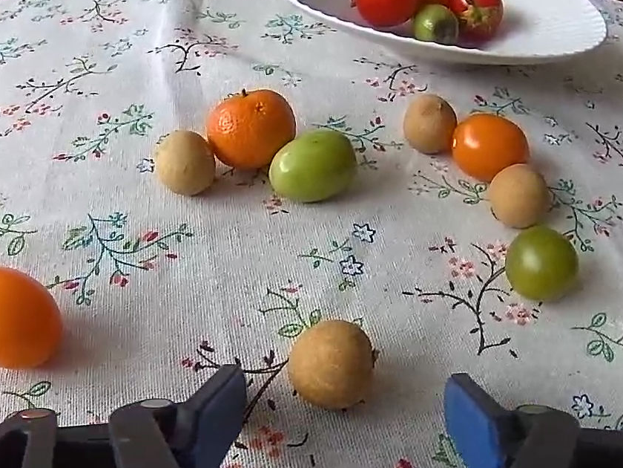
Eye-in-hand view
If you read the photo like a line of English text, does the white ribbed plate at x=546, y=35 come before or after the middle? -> after
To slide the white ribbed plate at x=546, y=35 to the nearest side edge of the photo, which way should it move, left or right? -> right
